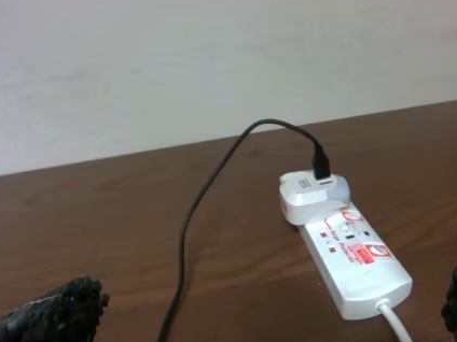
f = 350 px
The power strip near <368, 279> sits 28 centimetres from the camera.
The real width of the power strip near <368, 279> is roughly 6 centimetres.
